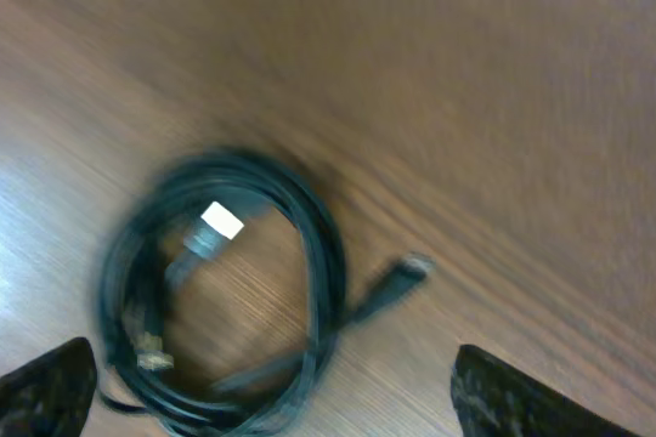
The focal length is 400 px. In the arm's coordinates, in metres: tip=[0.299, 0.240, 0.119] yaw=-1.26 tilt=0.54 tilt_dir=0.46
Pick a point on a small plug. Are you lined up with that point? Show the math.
Small plug: at (419, 262)
Going straight down, the gripper lands at: (297, 302)
Offset right in the picture ≈ 0.068 m
Offset up in the picture ≈ 0.023 m
Picture right, in the arm's axes = (cos(yaw), sin(yaw)) = (cos(-1.26), sin(-1.26)) = (0.306, -0.952)
Picture up, in the arm's axes = (-sin(yaw), cos(yaw)) = (0.952, 0.306)
Move = offset right · picture right + offset up · picture up = 0.068 · (0.306, -0.952) + 0.023 · (0.952, 0.306) = (0.043, -0.058) m
New position = tip + move = (0.299, 0.240) + (0.043, -0.058) = (0.342, 0.182) m
Distance to move = √(0.043² + (-0.058)²) = 0.072 m
Lined up (within 0.02 m)? 0.072 ≥ 0.02, so no
